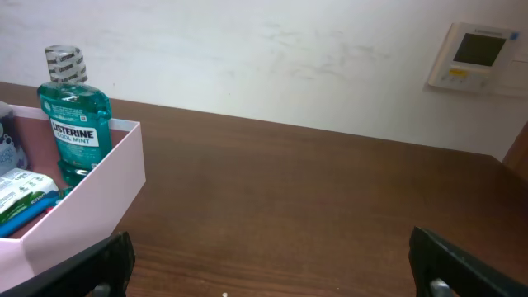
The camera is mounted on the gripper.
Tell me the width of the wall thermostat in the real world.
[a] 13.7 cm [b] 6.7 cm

[a]

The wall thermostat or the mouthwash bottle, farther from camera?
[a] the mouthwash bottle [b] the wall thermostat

[b]

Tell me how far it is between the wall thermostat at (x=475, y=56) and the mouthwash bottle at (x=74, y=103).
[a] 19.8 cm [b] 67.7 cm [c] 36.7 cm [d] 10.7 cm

[b]

